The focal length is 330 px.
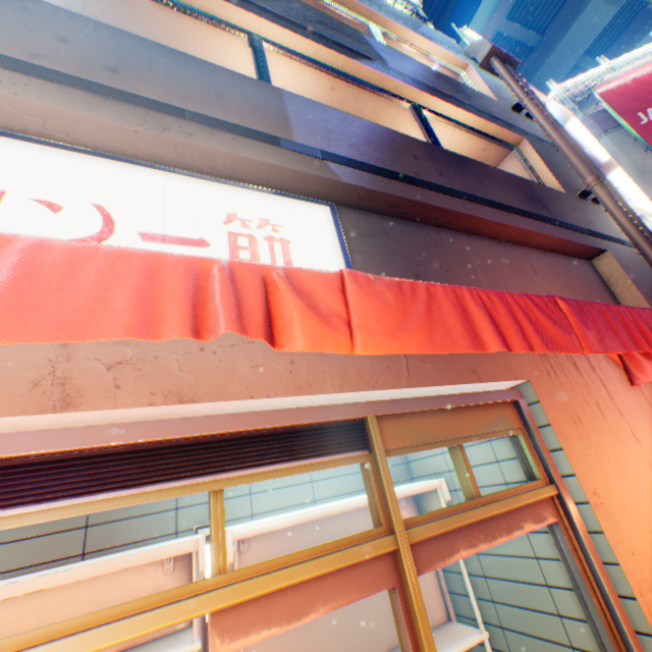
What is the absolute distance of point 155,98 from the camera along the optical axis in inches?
105

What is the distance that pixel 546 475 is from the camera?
8.66 ft

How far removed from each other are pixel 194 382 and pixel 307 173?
7.34 ft

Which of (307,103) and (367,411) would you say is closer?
(367,411)

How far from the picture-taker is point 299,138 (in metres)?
3.27

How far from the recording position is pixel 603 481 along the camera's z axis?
2629 mm

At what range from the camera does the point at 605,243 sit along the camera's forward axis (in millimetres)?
5613

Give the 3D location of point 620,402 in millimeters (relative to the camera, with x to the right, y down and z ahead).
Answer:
(2999, 782, 3314)

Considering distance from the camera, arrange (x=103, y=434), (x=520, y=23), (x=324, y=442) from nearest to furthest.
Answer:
(x=103, y=434) → (x=324, y=442) → (x=520, y=23)

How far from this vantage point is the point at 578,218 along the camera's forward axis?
5.68 metres

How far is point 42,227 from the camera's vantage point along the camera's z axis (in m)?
2.01

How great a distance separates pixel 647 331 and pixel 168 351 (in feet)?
9.17

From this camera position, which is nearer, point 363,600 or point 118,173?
point 118,173

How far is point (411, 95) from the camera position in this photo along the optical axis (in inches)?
219

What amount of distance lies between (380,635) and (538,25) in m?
29.2

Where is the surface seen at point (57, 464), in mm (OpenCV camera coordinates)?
(-1204, 619, 1462)

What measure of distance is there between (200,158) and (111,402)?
83.8 inches

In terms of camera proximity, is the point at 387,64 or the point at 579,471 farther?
the point at 387,64

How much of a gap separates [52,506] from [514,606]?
368cm

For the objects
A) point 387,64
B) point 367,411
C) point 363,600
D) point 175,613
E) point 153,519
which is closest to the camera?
point 175,613

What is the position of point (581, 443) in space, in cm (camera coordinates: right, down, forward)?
(215, 99, 275)

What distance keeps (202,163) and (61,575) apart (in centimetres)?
312

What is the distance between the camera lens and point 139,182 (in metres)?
2.48
